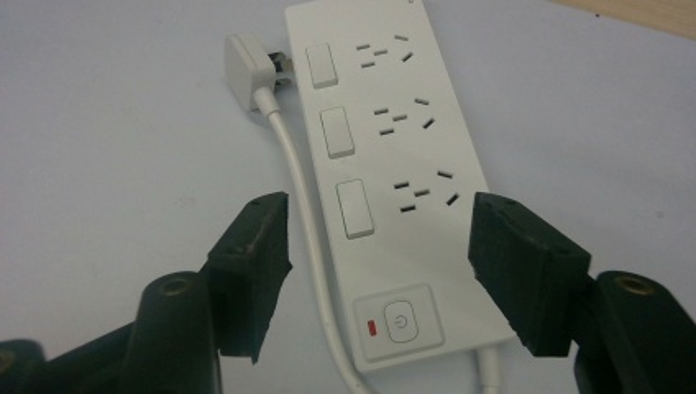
Hey, which is nearer the camera, the surface at <463, 217> or the surface at <119, 105>?

surface at <463, 217>

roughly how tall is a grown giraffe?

a grown giraffe is usually around 4.5 to 5.5 metres tall.

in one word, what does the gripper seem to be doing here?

reaching

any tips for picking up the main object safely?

grip it by the sides of its body and don't pull on the cord.

depth of the surface at <695, 135>
(in metres) Leave out the unit.

0.206

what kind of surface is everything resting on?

a plain, pale flat surface

depth of the white power strip at <386, 179>
(in metres) Leave out the unit.

0.185

What's the camera's distance to the power button at <398, 322>, in metres? Leave out the unit.

0.164

